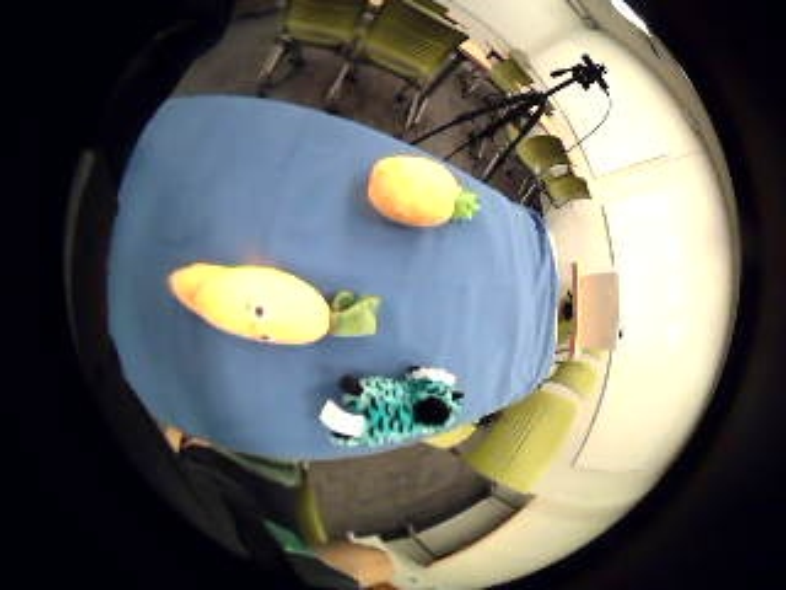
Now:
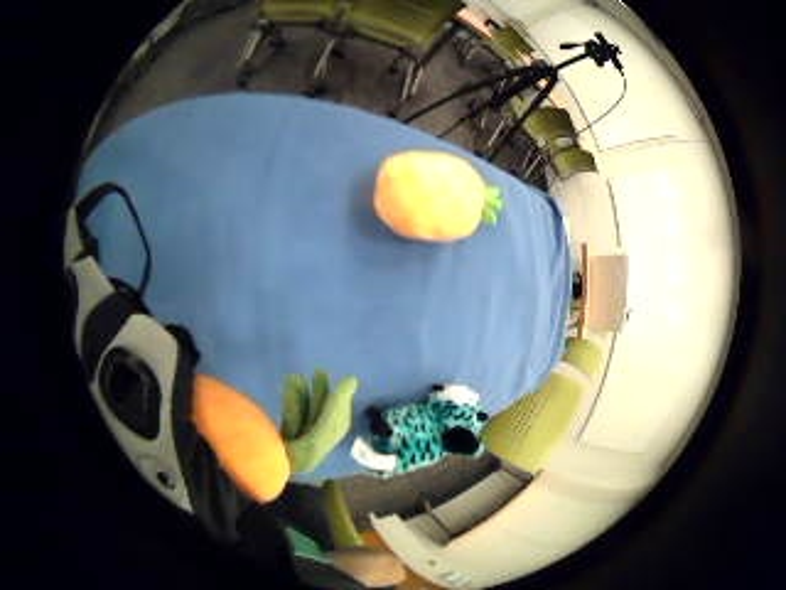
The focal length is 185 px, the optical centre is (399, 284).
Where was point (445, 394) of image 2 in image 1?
[421, 372]
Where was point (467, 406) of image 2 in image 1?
[442, 384]
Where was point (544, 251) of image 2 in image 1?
[526, 254]
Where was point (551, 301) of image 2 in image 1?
[536, 304]
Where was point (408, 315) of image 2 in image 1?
[391, 290]
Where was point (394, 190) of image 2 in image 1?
[381, 181]
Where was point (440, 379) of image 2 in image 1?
[418, 361]
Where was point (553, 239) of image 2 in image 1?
[537, 250]
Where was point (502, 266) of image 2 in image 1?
[481, 262]
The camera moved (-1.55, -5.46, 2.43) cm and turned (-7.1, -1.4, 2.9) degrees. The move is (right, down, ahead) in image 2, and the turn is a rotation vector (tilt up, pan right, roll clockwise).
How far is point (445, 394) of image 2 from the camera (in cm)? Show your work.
In image 1: (421, 372)
Lens distortion: too large to triangulate
Depth by eye ≈ 19.5 cm
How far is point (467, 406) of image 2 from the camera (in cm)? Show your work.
In image 1: (442, 384)
Lens distortion: too large to triangulate
Depth by eye ≈ 17.7 cm
